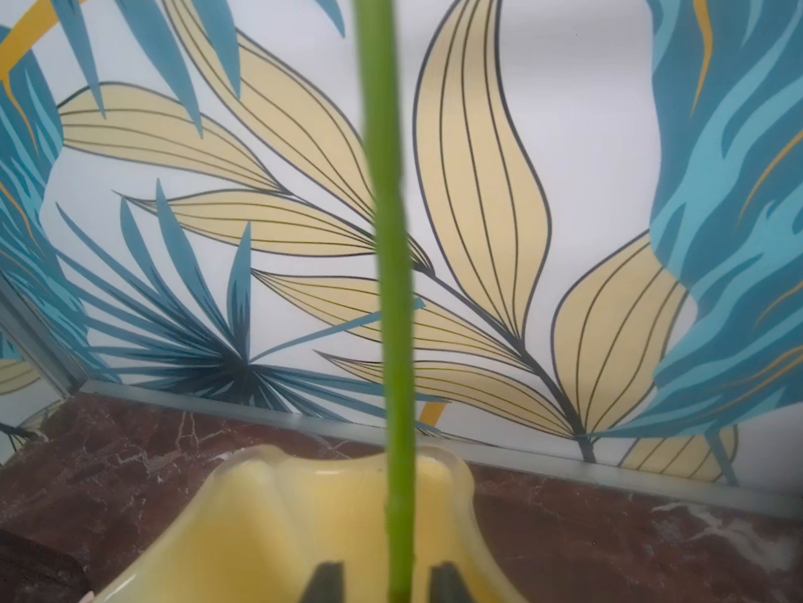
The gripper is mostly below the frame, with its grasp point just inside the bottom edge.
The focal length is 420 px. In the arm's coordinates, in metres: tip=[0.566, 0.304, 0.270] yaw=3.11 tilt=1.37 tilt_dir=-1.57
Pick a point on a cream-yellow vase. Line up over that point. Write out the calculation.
Cream-yellow vase: at (217, 558)
Spot straight below the gripper: below the image
Offset right in the image ≈ -0.064 m
Offset up in the image ≈ 0.028 m
Image right, in the arm's axes = (cos(yaw), sin(yaw)) = (cos(3.11), sin(3.11)) = (-1.000, 0.032)
Image up, in the arm's axes = (-sin(yaw), cos(yaw)) = (-0.032, -1.000)
Move = offset right × image right + offset up × image up = -0.064 × (-1.000, 0.032) + 0.028 × (-0.032, -1.000) = (0.063, -0.030) m
Goal = tip + move = (0.566, 0.304) + (0.063, -0.030) = (0.629, 0.274) m
Length of the move = √(0.063² + (-0.030)²) = 0.070 m
Lined up before the move (within 0.02 m)? 0.070 ≥ 0.02, so no
